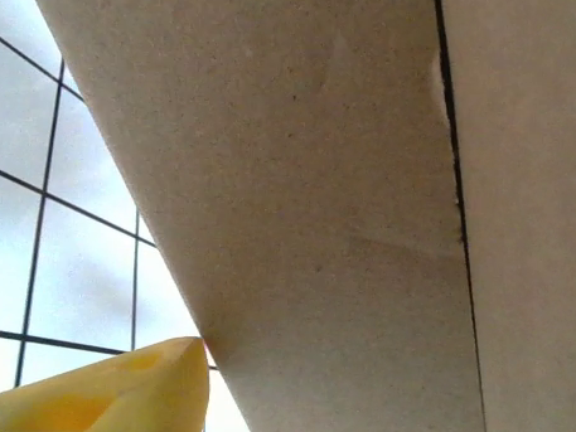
camera view, up or down, to get the fingers pointed at the brown corrugated cardboard sheet at x=242, y=19
up
Align with the brown corrugated cardboard sheet at x=242, y=19: left or right?
left
Find the depth of the brown corrugated cardboard sheet at x=242, y=19.
5.7 centimeters
